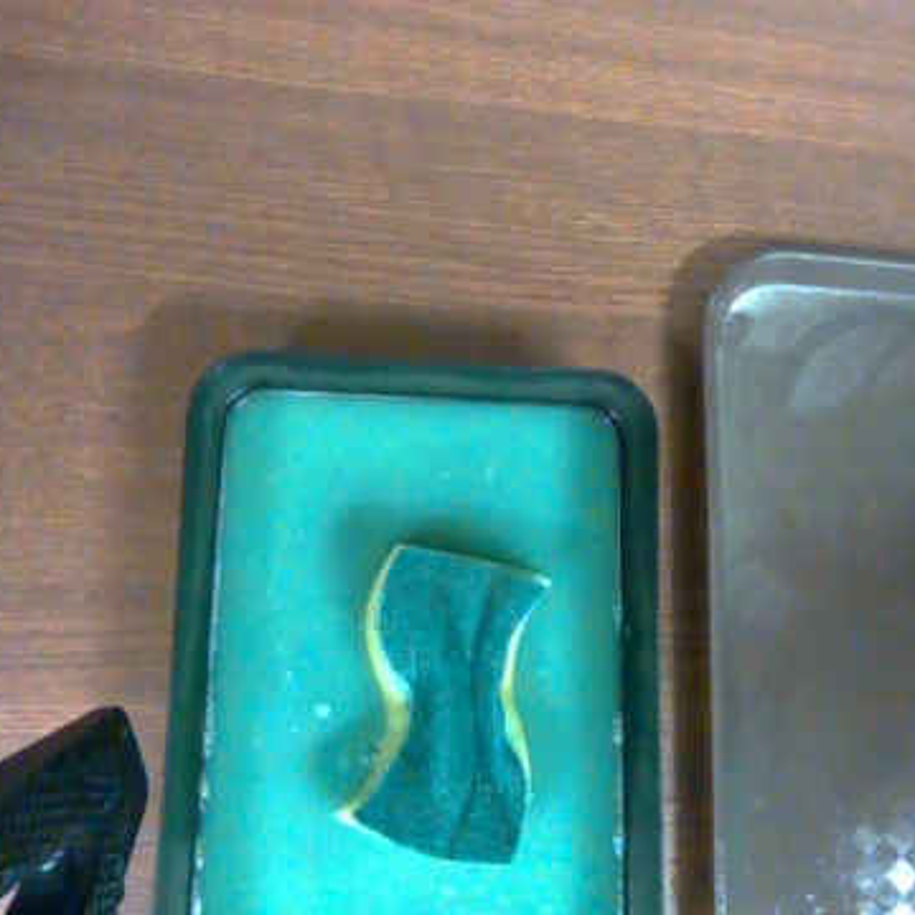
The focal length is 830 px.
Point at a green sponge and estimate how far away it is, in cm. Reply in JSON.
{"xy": [440, 799], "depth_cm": 31.8}
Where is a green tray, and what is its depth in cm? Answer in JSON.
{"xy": [255, 372], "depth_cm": 34.2}
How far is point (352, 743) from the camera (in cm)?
34.0
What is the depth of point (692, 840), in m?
0.362
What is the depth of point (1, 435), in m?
0.340
